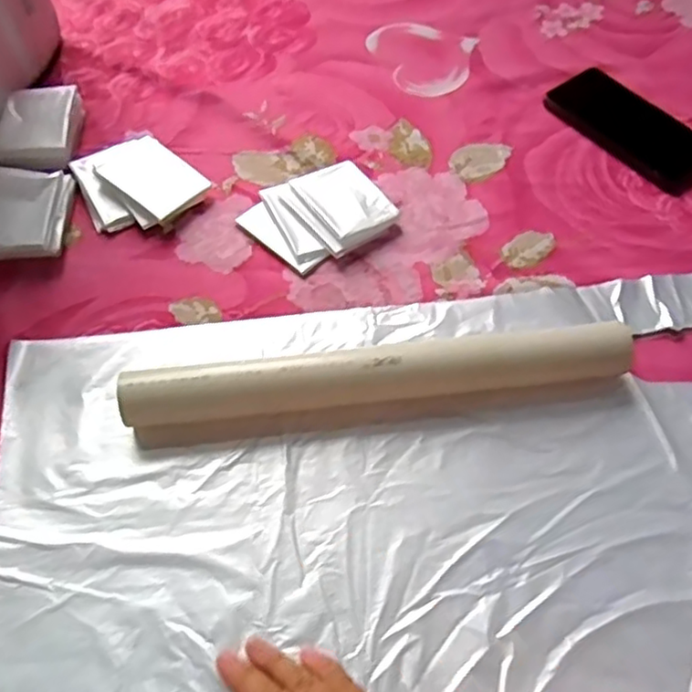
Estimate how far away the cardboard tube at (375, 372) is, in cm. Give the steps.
Endpoints: (116, 403), (634, 346)
True span: about 37.3 cm
Span in pixels = sqrt((634 - 116)^2 + (403 - 346)^2) = 521 px
Focal length: about 650 px
Depth = focal length * true span / span in pixels = 650 * 37.3 / 521 = 46.5 cm
